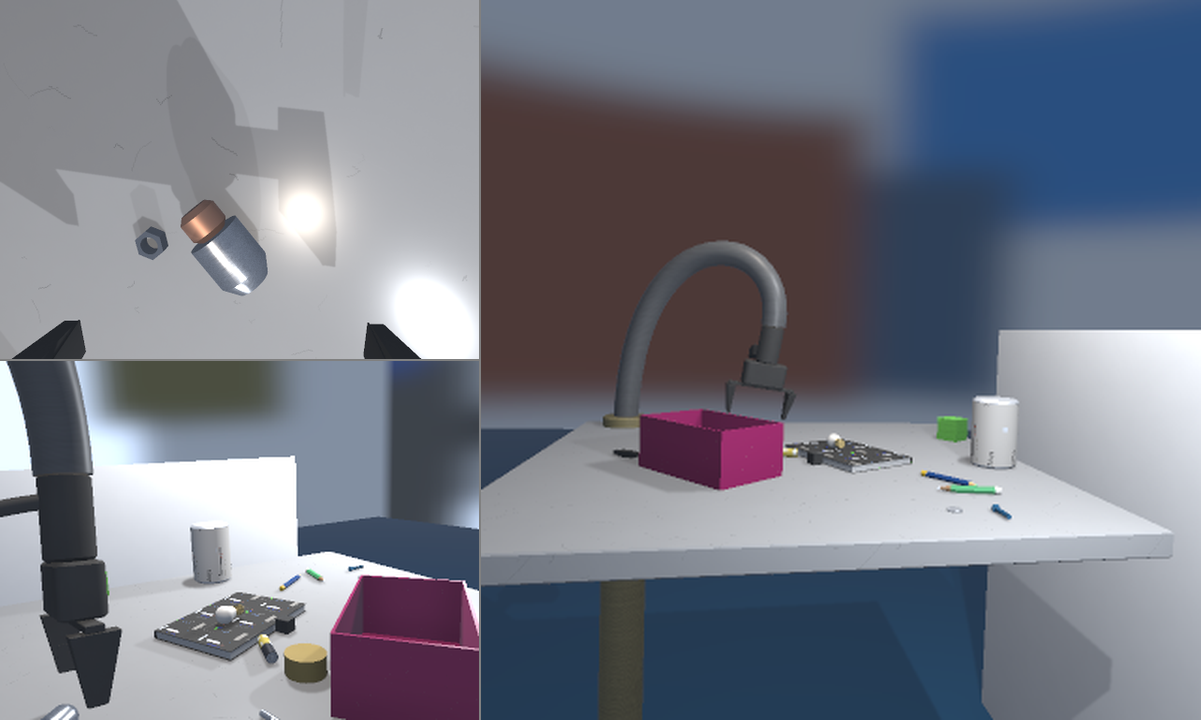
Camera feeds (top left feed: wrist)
the plug at (225, 249) further from lens than the nut at (147, 248)
[1] No
[2] Yes
[1] No

Camera-to-point (387, 150) range?
[1] 0.288m
[2] 0.138m
[3] 0.066m
[4] 0.032m
[2] 0.138m

Along the viewing direction, how far away is point (183, 92)?
[1] 0.252m
[2] 0.148m
[2] 0.148m

The plug at (225, 249) to point (55, 16), how far?
[1] 0.126m
[2] 0.194m
[3] 0.082m
[1] 0.126m

